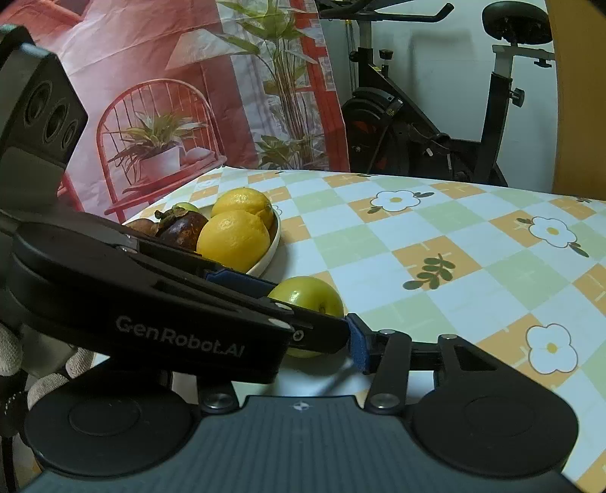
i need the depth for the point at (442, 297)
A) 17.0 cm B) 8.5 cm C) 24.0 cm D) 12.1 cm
A

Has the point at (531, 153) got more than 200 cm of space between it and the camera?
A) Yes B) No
B

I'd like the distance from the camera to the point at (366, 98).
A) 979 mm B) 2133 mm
A

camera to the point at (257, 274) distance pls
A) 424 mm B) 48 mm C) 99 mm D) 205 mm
D

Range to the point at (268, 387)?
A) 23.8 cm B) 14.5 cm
B

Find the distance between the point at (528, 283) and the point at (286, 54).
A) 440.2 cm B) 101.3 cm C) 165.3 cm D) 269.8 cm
B

